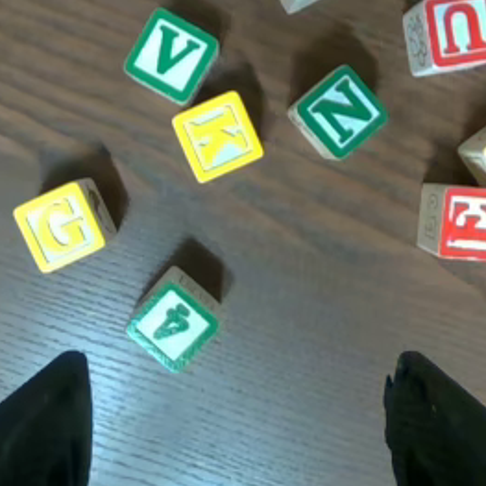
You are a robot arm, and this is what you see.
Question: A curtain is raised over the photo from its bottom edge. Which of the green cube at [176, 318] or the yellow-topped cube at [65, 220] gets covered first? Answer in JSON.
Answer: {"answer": "the green cube"}

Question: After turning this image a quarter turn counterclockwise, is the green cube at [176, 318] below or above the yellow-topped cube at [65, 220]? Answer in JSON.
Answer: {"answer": "above"}

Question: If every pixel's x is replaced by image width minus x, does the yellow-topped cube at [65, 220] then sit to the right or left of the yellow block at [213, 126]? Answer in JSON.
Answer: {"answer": "right"}

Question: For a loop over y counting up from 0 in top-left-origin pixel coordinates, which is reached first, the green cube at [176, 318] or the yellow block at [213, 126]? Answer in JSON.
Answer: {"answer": "the yellow block"}

